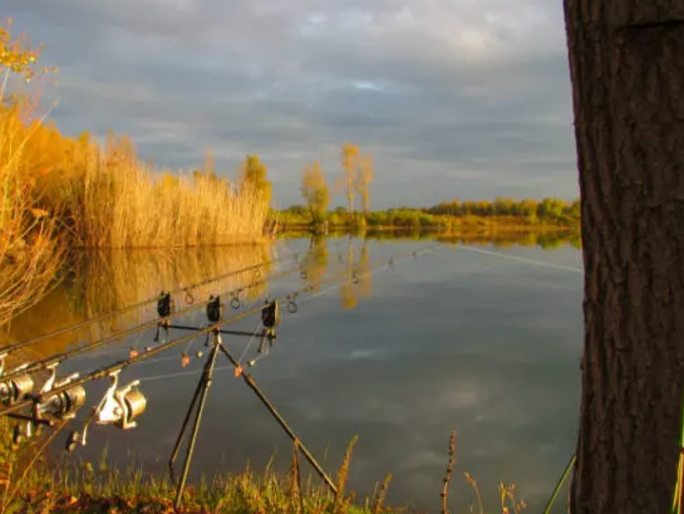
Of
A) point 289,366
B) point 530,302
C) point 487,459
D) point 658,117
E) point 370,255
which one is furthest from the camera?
point 370,255

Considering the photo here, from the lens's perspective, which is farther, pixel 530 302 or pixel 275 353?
pixel 530 302

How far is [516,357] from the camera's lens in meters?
8.51

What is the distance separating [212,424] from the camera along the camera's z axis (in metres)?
5.49

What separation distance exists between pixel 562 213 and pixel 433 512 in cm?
3675

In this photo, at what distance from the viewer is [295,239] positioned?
95.1 feet

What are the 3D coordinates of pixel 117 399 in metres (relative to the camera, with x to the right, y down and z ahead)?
(-0.94, 0.60, 2.74)

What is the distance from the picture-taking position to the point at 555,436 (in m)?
5.74

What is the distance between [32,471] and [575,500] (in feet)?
11.7

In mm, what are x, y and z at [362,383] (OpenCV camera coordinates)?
(205, 1355, 7219)

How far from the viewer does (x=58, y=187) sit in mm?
17336

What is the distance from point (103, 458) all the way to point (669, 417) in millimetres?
3998

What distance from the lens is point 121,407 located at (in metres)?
2.73

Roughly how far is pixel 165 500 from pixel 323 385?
371cm

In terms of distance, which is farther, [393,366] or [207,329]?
[393,366]

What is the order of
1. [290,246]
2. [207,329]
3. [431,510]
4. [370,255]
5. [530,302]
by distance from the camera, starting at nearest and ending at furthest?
[207,329]
[431,510]
[530,302]
[370,255]
[290,246]

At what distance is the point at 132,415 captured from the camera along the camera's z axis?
2.84 meters

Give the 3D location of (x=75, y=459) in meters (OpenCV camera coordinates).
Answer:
(-1.77, 1.35, 4.31)

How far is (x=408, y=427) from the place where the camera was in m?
5.83

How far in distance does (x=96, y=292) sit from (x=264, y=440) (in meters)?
7.53

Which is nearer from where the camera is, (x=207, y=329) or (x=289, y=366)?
(x=207, y=329)

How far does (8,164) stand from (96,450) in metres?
3.34

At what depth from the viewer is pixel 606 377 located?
3.70 ft
